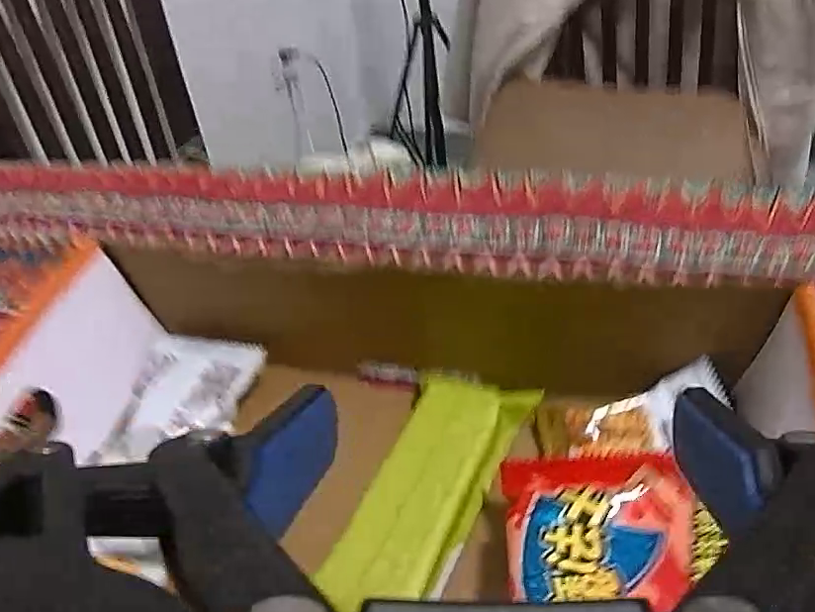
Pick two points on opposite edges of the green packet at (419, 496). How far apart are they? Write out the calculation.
True span: about 4.1 cm
Endpoints: (376, 473), (471, 525)
Apparent span = sqrt((471 - 376)^2 + (525 - 473)^2) = 108 px
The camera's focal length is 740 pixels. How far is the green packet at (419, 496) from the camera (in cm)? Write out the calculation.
Distance = focal length * true span / apparent span = 740 * 4.1 / 108 = 28.1 cm
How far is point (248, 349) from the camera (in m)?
0.336
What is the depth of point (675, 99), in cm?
106.6
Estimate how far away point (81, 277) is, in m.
0.313
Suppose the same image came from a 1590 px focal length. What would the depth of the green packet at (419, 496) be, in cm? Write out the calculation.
Distance = focal length * true span / apparent span = 1590 * 4.1 / 108 = 60.4 cm
